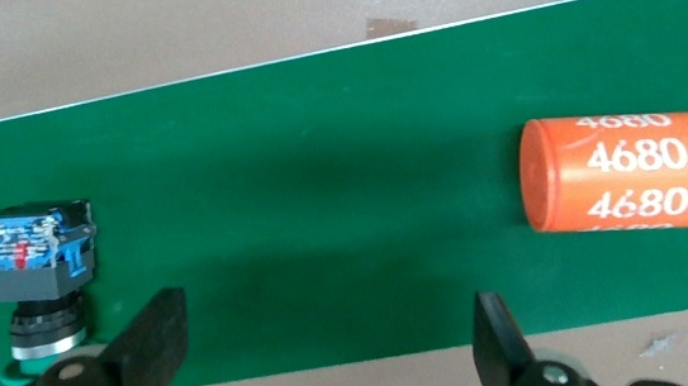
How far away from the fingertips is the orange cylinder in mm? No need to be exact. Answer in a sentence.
Right now, the orange cylinder is 120 mm from the gripper tips.
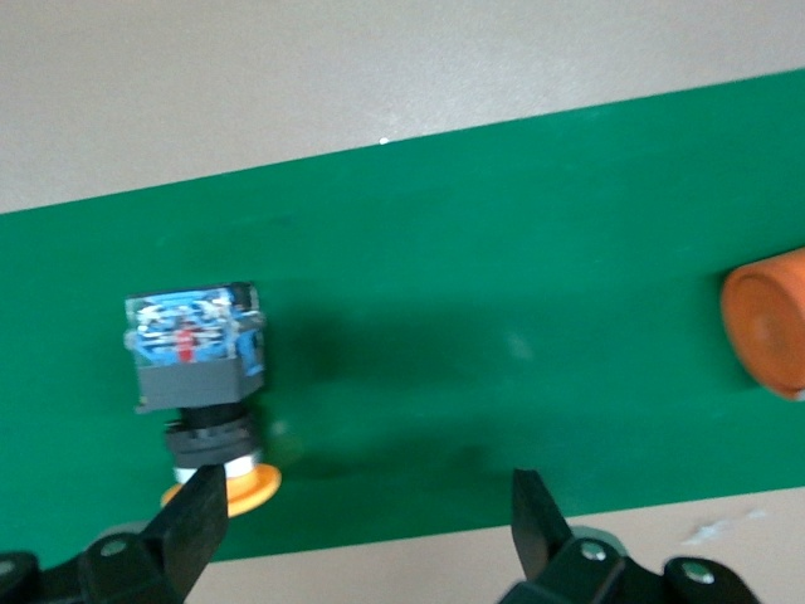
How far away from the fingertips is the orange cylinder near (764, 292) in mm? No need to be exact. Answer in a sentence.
Right now, the orange cylinder near (764, 292) is 141 mm from the gripper tips.
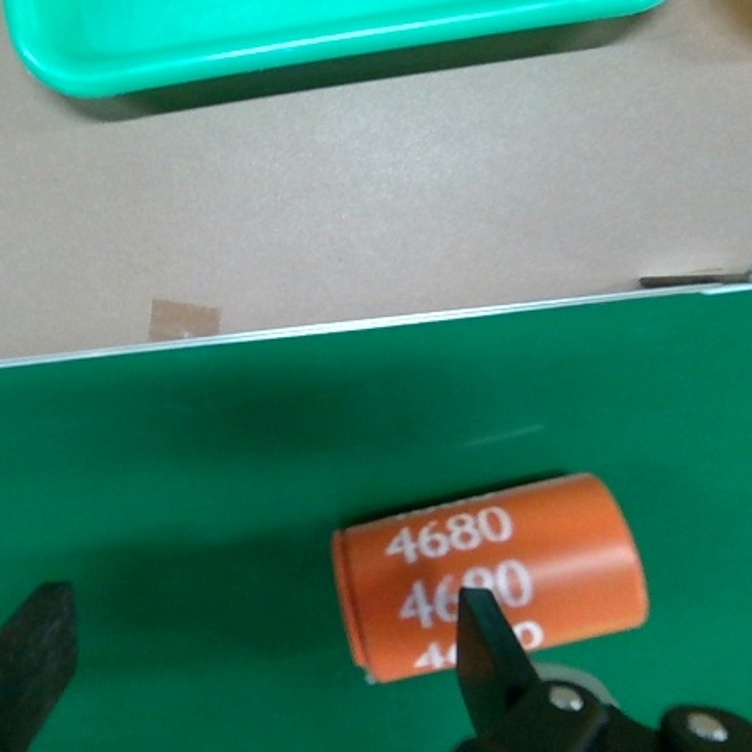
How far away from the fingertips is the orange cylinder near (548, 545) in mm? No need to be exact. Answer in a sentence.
Right now, the orange cylinder near (548, 545) is 79 mm from the gripper tips.
